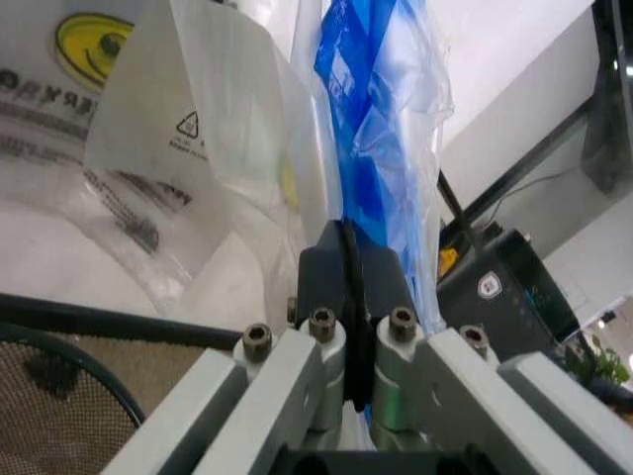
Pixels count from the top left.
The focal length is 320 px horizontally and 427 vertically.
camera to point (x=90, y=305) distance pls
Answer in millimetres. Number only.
483
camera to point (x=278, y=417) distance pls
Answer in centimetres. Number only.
6.4
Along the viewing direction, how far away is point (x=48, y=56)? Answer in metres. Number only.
0.259
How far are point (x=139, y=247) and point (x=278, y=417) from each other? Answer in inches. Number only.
14.7
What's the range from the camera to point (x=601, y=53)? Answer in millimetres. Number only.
1070
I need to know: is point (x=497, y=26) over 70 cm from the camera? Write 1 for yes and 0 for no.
0
